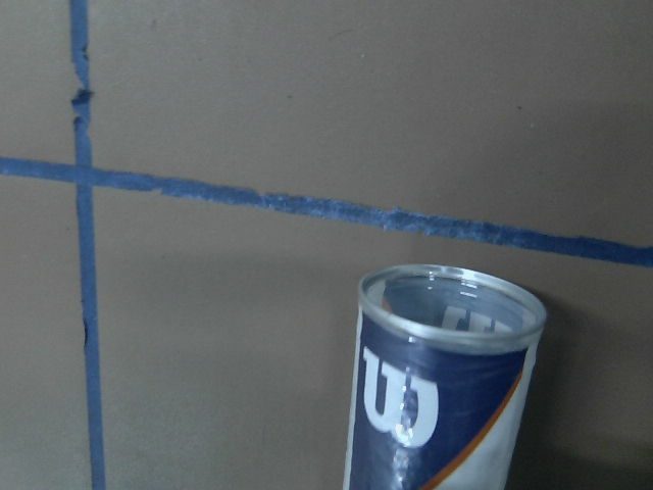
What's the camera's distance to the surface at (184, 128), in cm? roughly 24.4 cm
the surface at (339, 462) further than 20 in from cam no
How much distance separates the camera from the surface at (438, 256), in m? roughly 0.235 m
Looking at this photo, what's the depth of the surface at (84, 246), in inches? roughly 10.8 in
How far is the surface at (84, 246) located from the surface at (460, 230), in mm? roughly 210 mm
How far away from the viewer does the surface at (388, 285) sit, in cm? roughly 22.7 cm
